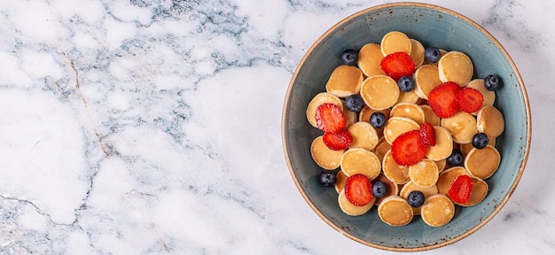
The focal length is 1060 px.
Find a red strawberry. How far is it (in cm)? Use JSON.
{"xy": [409, 148], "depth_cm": 91.0}
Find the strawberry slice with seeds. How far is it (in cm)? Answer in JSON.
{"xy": [444, 99], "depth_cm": 90.6}
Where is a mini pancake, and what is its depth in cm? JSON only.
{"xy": [361, 163], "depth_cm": 92.6}
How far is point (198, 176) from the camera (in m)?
0.99
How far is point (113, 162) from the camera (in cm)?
99.9
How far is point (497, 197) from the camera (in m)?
0.92
